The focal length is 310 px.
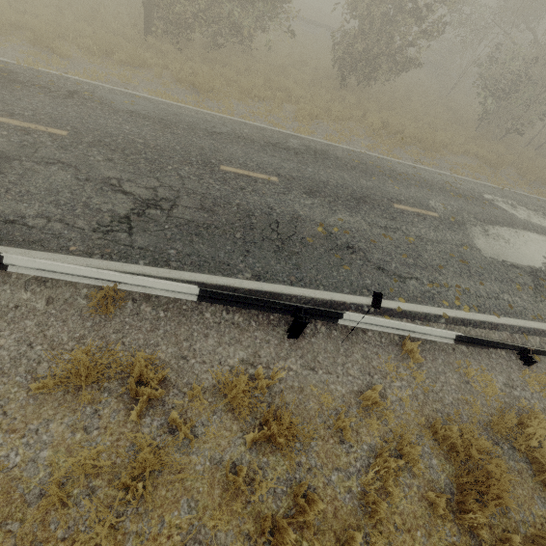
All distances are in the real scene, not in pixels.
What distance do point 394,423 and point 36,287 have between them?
5.75 meters

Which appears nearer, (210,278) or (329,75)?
(210,278)

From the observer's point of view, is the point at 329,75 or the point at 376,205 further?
the point at 329,75

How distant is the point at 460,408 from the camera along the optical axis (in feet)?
17.1

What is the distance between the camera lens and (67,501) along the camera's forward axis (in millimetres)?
2980

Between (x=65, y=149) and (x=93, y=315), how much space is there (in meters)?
4.26

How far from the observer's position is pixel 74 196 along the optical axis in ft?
18.8

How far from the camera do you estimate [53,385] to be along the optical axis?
3.77 m

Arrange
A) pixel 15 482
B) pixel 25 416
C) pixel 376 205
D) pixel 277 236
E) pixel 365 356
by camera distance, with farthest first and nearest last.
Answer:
pixel 376 205, pixel 277 236, pixel 365 356, pixel 25 416, pixel 15 482

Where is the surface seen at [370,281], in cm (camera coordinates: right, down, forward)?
(205, 17, 651)

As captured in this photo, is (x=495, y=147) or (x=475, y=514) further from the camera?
(x=495, y=147)

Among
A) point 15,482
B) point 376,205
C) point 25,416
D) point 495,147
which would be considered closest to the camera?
point 15,482

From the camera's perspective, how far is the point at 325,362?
510cm

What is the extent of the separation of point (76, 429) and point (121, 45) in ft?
45.8

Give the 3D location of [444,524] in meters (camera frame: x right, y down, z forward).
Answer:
(2.20, 3.23, 4.01)

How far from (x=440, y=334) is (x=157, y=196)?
6.21 metres

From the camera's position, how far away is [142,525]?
10.5ft

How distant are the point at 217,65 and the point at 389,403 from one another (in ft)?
48.0

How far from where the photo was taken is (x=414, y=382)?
209 inches

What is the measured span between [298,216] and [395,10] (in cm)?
1468

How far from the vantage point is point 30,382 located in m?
3.75

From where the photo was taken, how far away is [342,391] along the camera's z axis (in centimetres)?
484

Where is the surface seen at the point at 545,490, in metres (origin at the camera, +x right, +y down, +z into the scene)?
(4.02, 3.21, 4.62)
